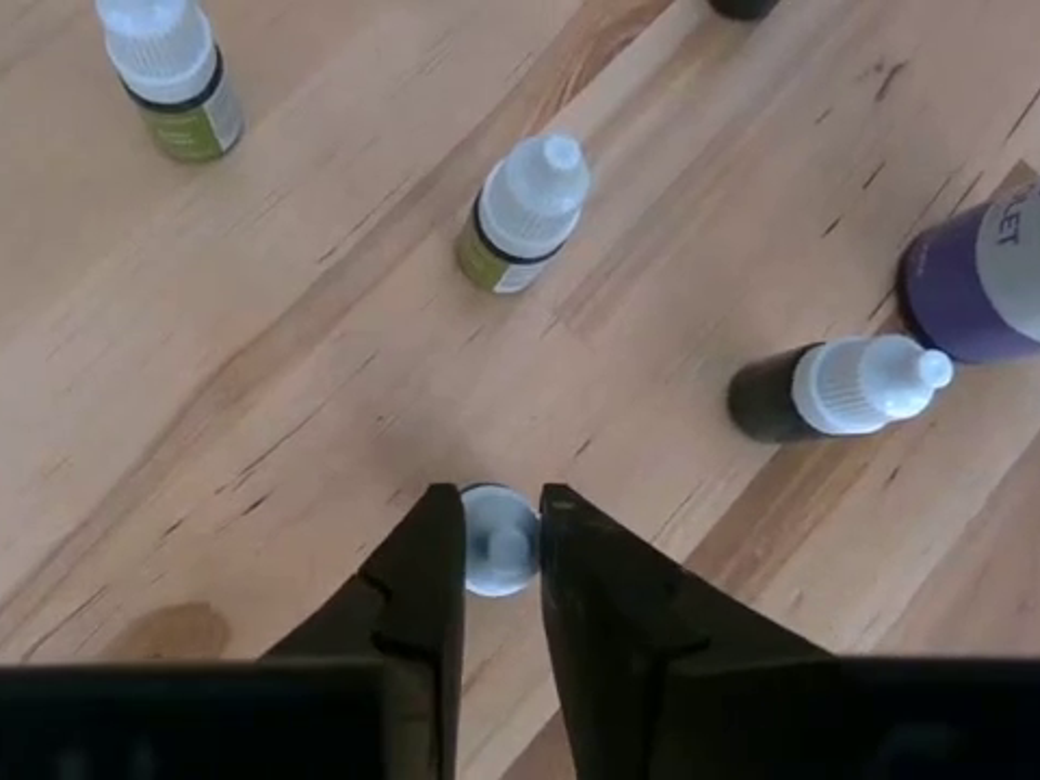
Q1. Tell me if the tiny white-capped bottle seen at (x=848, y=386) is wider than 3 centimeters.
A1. Nope.

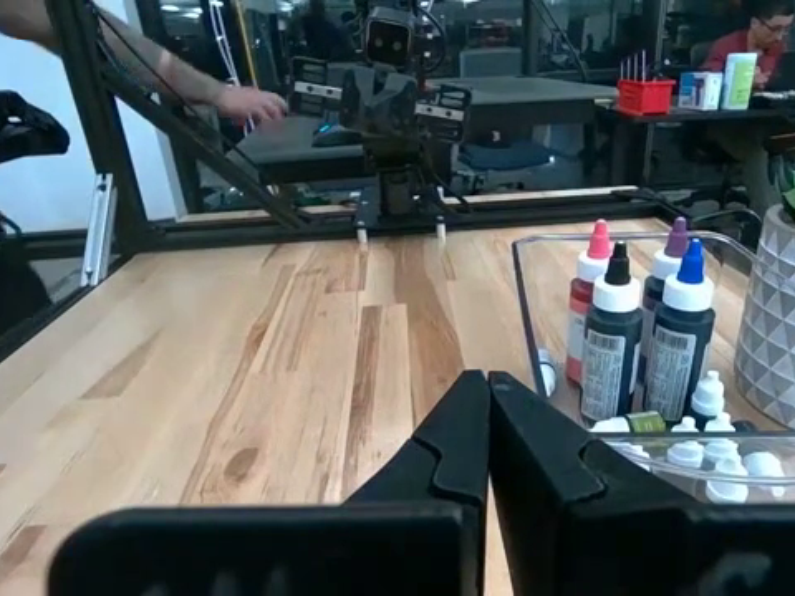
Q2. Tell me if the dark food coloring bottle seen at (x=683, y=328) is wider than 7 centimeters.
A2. Nope.

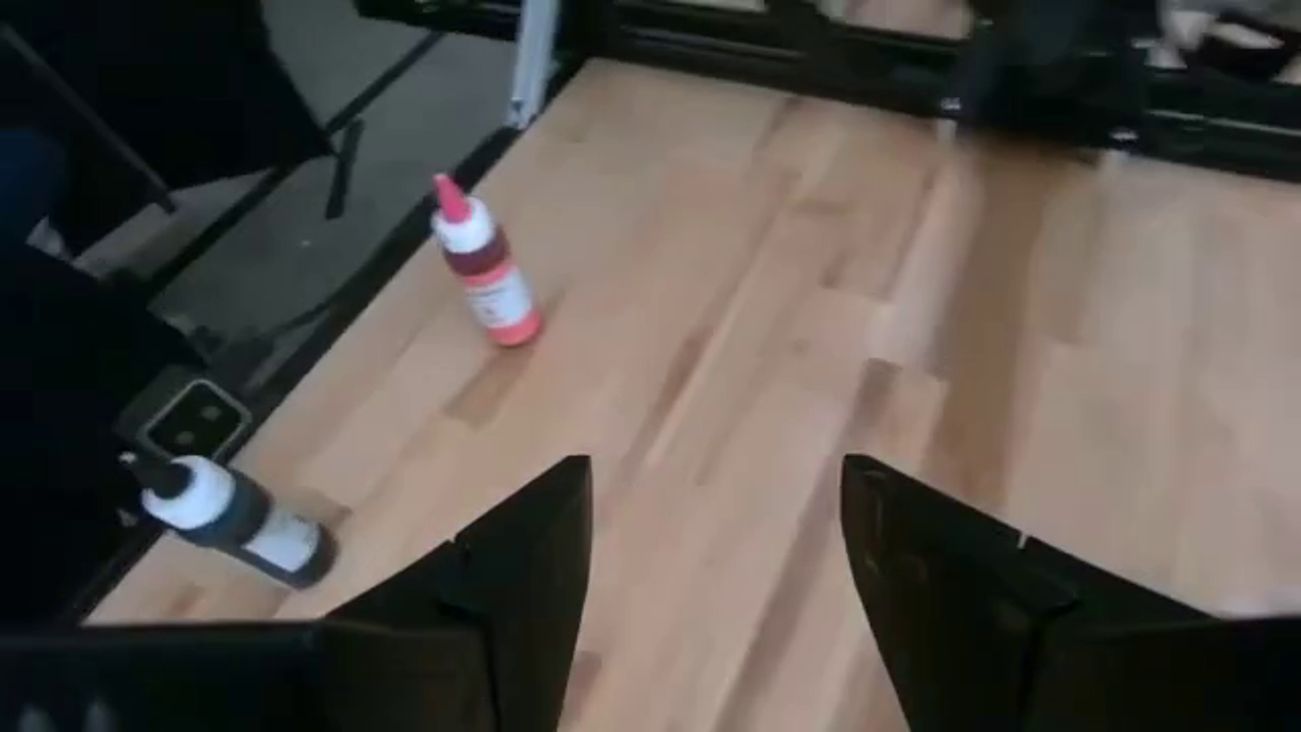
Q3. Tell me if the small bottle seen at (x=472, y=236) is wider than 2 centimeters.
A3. Yep.

